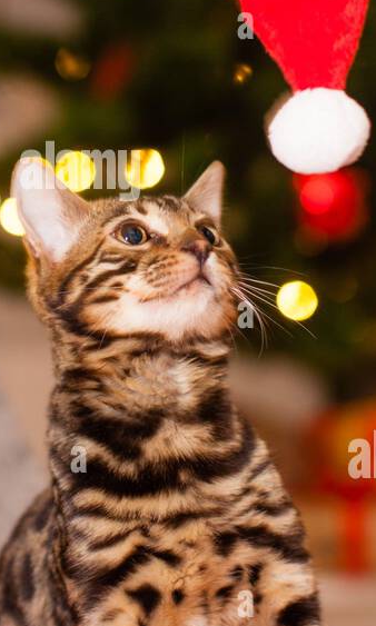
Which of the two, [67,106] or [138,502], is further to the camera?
[67,106]

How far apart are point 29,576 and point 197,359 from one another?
0.24m

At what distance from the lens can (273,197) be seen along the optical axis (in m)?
2.53

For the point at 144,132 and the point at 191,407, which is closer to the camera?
the point at 191,407

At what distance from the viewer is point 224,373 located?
1.02 meters

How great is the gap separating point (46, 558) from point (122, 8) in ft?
5.61

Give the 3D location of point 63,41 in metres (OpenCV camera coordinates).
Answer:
(-0.24, -0.53, 2.74)

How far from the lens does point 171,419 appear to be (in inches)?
39.3

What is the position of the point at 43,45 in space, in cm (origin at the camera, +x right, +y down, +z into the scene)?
(-28, -52, 274)

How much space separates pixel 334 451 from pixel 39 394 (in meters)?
1.04

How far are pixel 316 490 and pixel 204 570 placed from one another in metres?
2.08

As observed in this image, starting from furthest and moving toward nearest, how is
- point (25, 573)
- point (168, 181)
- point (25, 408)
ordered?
1. point (25, 408)
2. point (168, 181)
3. point (25, 573)

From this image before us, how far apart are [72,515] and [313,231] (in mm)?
1690

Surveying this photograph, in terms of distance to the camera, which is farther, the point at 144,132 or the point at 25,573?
the point at 144,132

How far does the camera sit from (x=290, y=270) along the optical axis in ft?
7.59

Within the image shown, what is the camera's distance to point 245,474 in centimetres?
100

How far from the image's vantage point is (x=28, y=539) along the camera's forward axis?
44.2 inches

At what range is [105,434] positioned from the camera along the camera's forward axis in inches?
39.4

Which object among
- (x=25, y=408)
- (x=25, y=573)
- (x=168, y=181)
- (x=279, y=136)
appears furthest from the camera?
(x=25, y=408)

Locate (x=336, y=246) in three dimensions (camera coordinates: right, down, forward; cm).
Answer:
(28, -13, 273)

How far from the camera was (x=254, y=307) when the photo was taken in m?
1.03

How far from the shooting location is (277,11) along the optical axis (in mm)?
934

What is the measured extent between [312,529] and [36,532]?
1837 mm
